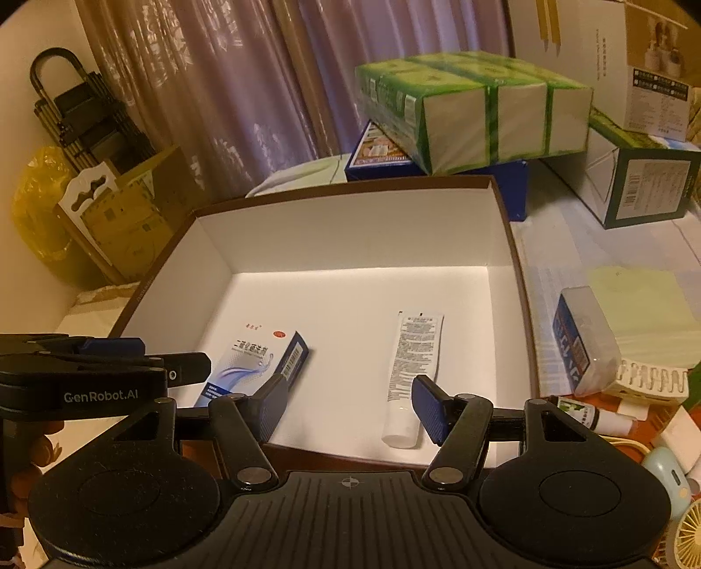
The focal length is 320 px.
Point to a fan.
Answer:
(689, 541)

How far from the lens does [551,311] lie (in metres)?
0.29

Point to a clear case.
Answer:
(585, 339)

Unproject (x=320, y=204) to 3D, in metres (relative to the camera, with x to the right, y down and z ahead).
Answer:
(-0.030, -0.102, 0.325)

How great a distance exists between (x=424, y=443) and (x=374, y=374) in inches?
3.21

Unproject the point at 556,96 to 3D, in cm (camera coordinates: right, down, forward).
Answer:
(23.4, -23.4, 26.0)

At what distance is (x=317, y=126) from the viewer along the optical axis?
1.26m

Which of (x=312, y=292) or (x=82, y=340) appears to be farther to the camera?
(x=312, y=292)

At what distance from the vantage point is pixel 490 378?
264 mm

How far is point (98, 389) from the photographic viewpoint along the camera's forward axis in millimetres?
95

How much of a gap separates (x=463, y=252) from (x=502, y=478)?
311 millimetres

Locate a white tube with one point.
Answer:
(414, 363)

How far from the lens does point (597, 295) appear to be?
282 mm

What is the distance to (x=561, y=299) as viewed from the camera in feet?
0.80

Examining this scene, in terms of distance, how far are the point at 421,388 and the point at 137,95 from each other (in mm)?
1921

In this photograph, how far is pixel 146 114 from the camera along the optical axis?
1278mm

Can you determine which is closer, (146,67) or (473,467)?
(473,467)

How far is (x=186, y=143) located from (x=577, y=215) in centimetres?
172.5

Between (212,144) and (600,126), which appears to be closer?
(600,126)

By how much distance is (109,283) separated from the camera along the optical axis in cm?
112.5
